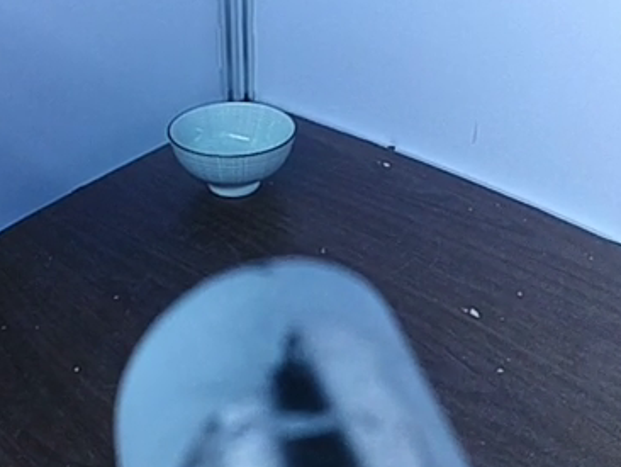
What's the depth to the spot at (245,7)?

65.9 centimetres.

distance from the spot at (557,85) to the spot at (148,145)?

44.3 centimetres.

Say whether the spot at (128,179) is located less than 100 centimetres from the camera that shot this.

Yes.

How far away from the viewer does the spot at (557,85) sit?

48.6 centimetres.

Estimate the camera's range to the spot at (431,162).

61.4 centimetres.

